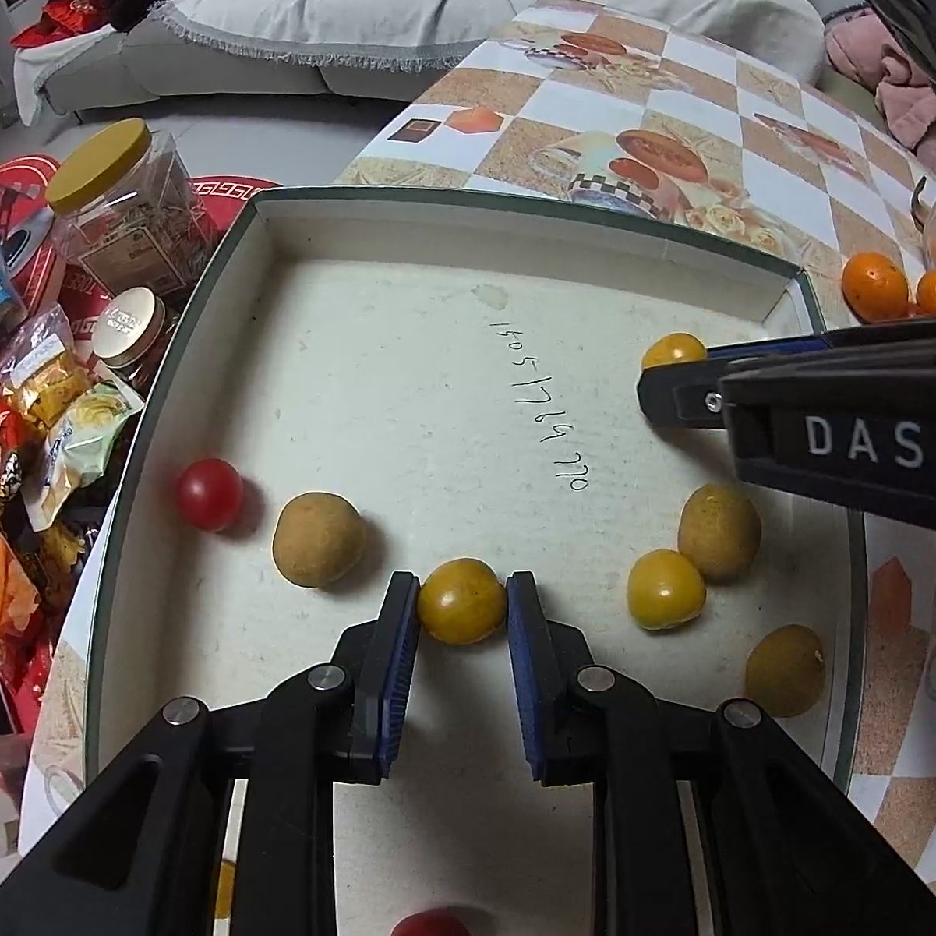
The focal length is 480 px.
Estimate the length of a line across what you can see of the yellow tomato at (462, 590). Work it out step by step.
Actual size ≈ 2.2 cm
Opposite edges: (462, 557), (462, 645)
Apparent size = 645 - 557 = 88 px
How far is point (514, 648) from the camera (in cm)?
9.8
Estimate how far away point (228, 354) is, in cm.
14.6
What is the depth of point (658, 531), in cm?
13.5
